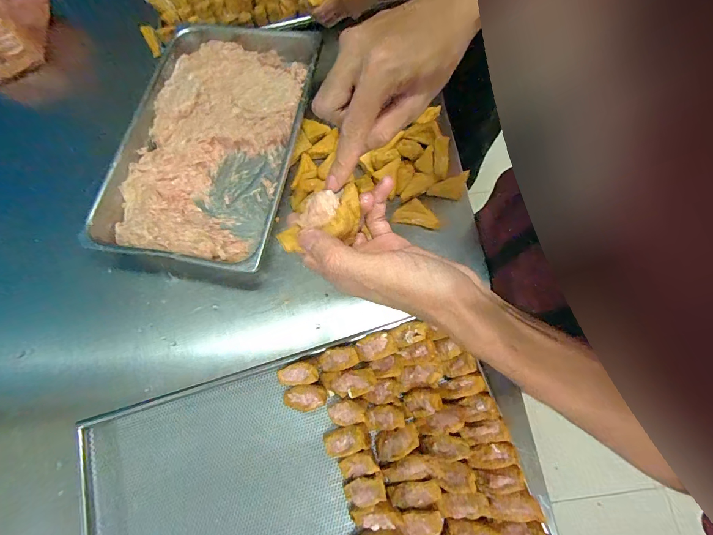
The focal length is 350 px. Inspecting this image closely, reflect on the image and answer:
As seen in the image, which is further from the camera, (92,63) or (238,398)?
(92,63)

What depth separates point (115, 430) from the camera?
559mm

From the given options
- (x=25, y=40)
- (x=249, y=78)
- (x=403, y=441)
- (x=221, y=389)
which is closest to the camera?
(x=403, y=441)

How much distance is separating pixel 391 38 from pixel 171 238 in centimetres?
51.8

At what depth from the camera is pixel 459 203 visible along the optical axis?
69.9cm

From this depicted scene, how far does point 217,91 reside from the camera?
29.08 inches

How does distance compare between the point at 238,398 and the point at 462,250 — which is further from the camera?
the point at 462,250

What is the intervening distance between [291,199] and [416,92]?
44.3 cm

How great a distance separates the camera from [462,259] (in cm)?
71.3

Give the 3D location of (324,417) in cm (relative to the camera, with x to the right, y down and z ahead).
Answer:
(-5.1, 23.9, 56.2)

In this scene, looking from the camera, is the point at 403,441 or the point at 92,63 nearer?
the point at 403,441

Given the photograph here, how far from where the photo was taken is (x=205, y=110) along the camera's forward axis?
72.8 centimetres

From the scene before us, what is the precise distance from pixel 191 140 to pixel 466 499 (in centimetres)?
78.6

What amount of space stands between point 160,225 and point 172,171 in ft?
0.421

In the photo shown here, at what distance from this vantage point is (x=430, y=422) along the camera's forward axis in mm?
537

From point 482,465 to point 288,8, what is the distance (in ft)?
3.305

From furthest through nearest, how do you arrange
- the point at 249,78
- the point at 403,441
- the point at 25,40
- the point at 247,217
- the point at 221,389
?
the point at 25,40 > the point at 249,78 > the point at 247,217 > the point at 221,389 > the point at 403,441

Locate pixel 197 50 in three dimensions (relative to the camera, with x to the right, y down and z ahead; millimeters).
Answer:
(-356, -486, 791)

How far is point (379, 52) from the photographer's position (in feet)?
0.787

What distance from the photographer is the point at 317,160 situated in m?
0.717

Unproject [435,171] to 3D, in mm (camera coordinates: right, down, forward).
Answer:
(152, -184, 679)

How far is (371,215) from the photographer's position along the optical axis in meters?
0.296

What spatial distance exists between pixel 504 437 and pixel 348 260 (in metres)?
0.416
